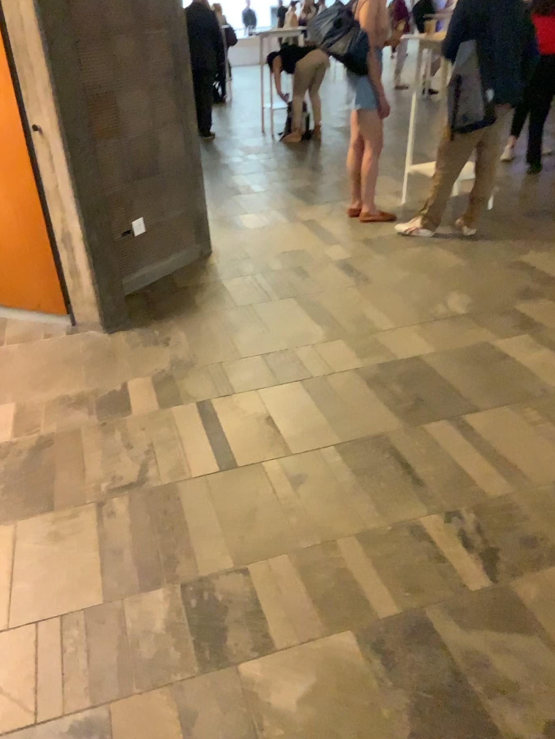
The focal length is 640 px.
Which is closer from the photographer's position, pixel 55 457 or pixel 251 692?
pixel 251 692

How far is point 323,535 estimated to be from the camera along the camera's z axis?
1.96m

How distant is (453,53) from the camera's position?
12.5 feet

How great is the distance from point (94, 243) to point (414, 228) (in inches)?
90.6

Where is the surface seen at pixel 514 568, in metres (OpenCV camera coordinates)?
(0.66, 0.56, 1.79)

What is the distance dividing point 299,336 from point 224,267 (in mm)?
1117

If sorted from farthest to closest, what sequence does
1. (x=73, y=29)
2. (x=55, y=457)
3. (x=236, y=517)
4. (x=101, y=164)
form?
(x=101, y=164) > (x=73, y=29) > (x=55, y=457) > (x=236, y=517)

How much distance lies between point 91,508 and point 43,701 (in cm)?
69

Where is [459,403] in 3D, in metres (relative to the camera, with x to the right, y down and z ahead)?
(0.73, 0.13, 2.56)

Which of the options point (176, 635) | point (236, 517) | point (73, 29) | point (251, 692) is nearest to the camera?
point (251, 692)

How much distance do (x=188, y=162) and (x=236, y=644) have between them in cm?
316

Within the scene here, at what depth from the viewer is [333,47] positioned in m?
4.28

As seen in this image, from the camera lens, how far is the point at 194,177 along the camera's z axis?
13.5 feet

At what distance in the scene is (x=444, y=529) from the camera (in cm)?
194

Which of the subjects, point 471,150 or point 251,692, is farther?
point 471,150

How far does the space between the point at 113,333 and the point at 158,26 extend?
1.78 m

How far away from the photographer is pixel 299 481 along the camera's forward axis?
219 centimetres

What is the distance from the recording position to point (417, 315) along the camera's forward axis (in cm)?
332

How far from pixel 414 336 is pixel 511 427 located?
84 centimetres

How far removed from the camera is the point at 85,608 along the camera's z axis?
69.0 inches

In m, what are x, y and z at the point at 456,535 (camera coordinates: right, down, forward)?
(0.53, 0.50, 1.91)

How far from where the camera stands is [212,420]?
255 centimetres

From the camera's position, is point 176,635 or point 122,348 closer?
point 176,635
